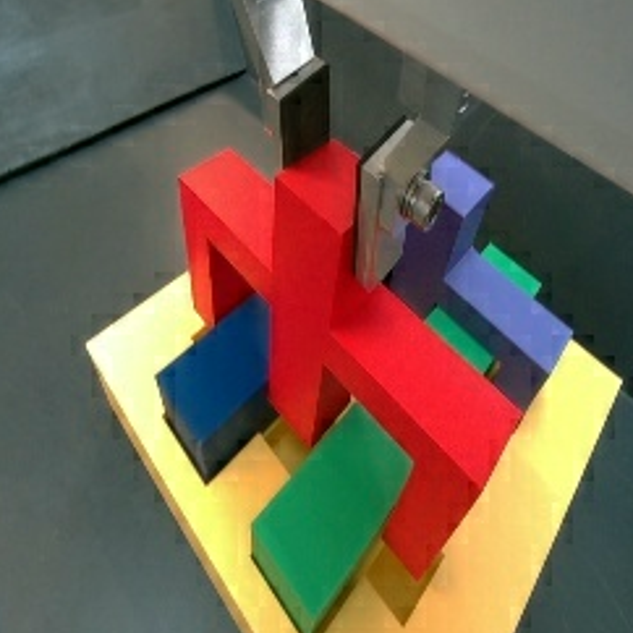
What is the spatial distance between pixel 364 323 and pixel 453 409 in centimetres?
3.8

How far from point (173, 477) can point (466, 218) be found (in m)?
0.17

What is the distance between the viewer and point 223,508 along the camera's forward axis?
19.3 cm

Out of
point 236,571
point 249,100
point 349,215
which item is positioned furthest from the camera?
point 249,100

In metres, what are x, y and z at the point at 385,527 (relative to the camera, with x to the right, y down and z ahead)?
(0.030, 0.068, 0.176)

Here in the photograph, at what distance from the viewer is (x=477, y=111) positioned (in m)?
0.33

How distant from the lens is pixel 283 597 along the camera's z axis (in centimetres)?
16.8

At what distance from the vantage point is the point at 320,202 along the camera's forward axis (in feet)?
0.42

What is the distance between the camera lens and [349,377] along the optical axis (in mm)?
149

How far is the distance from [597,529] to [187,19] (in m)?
0.53

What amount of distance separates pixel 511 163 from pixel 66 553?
0.37 metres

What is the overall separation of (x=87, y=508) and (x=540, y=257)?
14.07 inches

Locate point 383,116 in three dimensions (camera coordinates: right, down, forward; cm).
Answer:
(6.4, -14.4, 38.9)

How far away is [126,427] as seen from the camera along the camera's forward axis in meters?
0.25

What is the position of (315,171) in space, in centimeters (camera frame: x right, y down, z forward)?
(0.0, -3.7, 13.7)

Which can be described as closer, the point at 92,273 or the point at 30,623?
the point at 30,623

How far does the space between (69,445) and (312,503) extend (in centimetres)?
17.8

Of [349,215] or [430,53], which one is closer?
[430,53]

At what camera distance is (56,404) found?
0.887 ft

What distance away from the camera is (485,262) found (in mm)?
231

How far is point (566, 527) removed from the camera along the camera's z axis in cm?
25.9

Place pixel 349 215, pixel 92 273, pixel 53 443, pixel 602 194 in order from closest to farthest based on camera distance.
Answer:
pixel 349 215 → pixel 53 443 → pixel 602 194 → pixel 92 273

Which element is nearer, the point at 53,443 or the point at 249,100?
the point at 53,443
